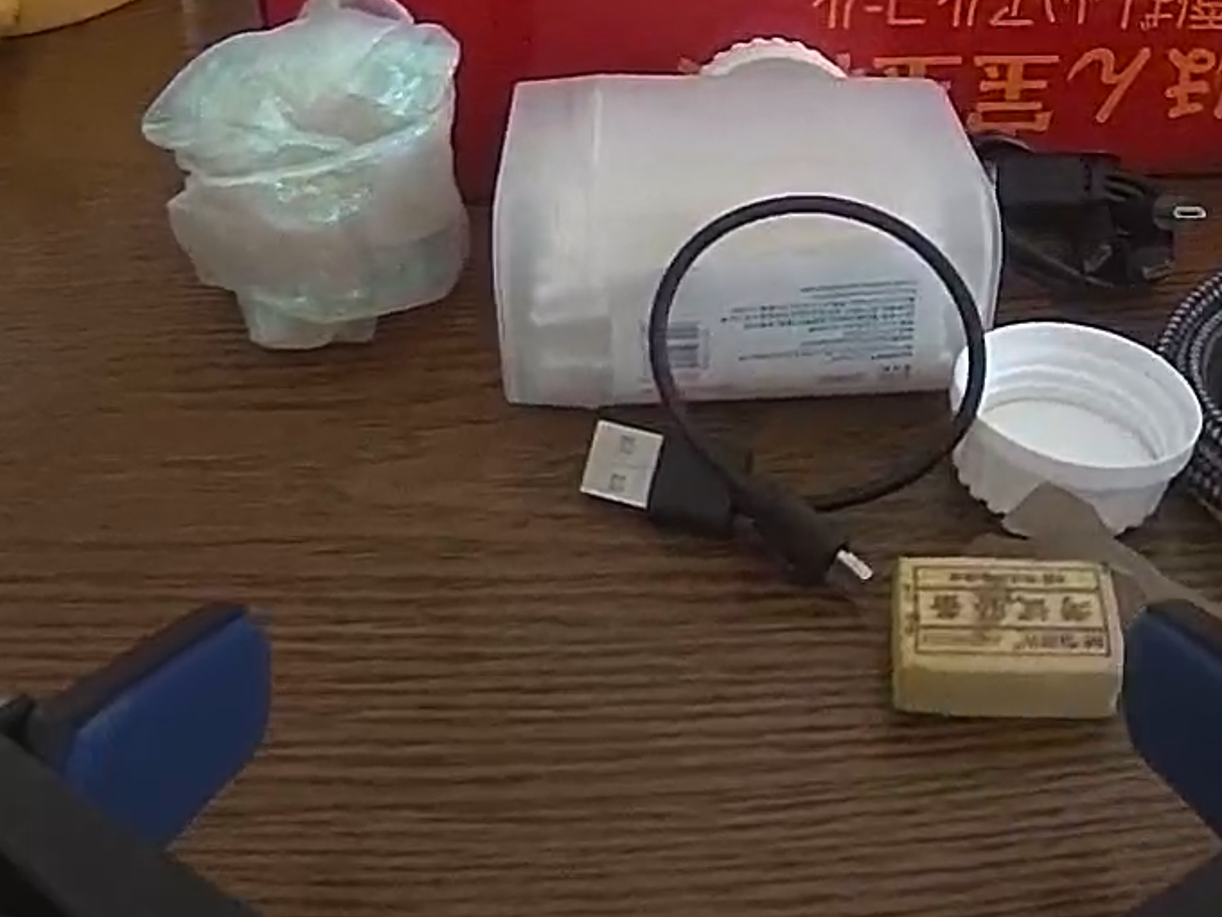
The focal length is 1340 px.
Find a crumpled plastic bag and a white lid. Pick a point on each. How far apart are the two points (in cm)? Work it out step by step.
Crumpled plastic bag: pixel (311, 178), depth ≈ 22.6 cm
White lid: pixel (1075, 437), depth ≈ 19.9 cm
Gap in the image plane ≈ 13.2 cm
Depth gap = 22.6 - 19.9 = 2.7 cm
Distance = √(gap in the image plane² + depth gap²) = √(13.2² + 2.7²) = 13.5 cm
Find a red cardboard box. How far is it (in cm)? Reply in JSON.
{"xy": [938, 18], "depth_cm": 27.8}
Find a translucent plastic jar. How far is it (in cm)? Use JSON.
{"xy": [744, 252], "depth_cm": 21.3}
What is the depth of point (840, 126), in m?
0.23
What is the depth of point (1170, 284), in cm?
26.5
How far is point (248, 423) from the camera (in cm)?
23.3
